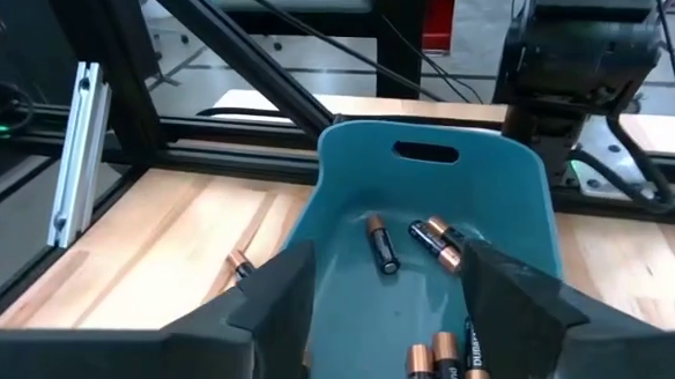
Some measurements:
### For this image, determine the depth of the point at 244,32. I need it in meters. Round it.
0.28 m

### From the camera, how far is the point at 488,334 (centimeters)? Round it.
9 cm

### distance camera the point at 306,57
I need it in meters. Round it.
2.72 m

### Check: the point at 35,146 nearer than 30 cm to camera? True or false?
False

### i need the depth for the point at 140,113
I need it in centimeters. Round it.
35 cm

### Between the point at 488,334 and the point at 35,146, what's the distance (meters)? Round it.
0.49 m

